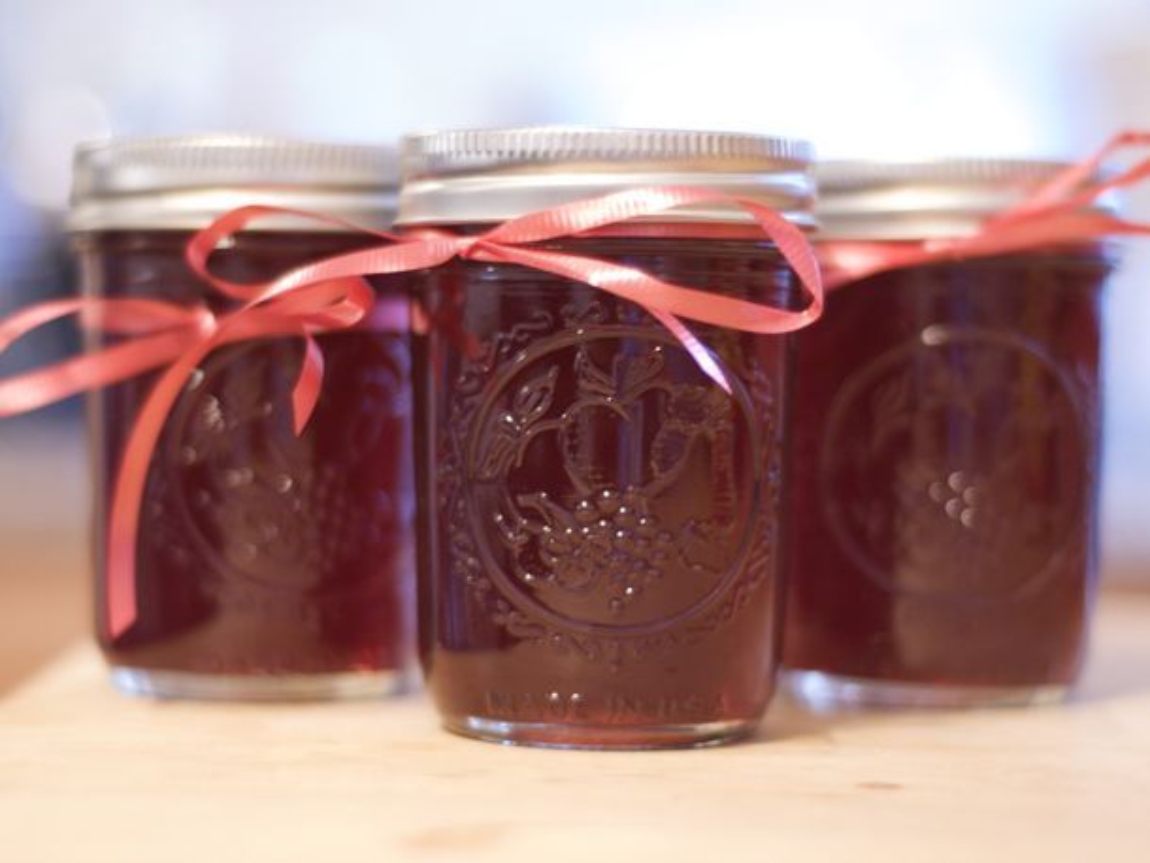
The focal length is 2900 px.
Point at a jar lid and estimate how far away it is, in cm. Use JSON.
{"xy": [596, 172], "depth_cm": 47.7}
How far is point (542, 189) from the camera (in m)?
0.48
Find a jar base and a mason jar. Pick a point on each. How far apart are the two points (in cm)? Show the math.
Jar base: at (602, 735), depth ≈ 48.5 cm
Mason jar: at (602, 445), depth ≈ 47.7 cm
Gap across the image ≈ 4.9 cm
Depth gap = 48.5 - 47.7 = 0.8 cm
Straight-line distance = √(gap across the image² + depth gap²) = √(4.9² + 0.8²) = 5.0 cm
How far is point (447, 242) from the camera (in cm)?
48.1
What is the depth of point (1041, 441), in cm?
52.7
